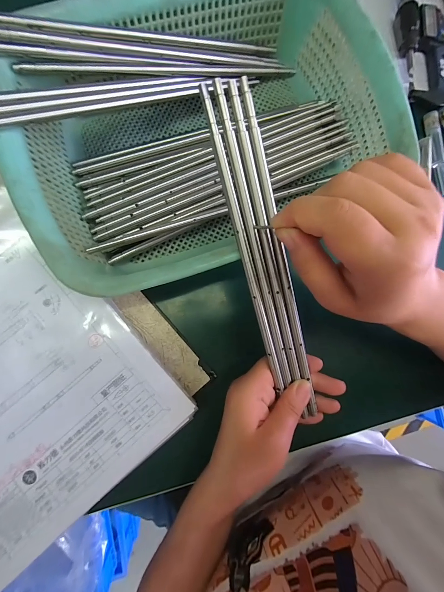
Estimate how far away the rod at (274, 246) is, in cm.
19.6
